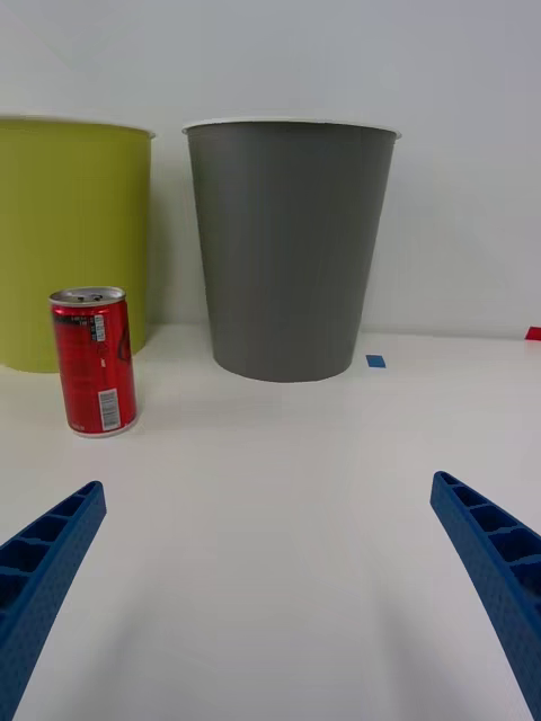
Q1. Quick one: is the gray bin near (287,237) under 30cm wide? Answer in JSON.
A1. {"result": true}

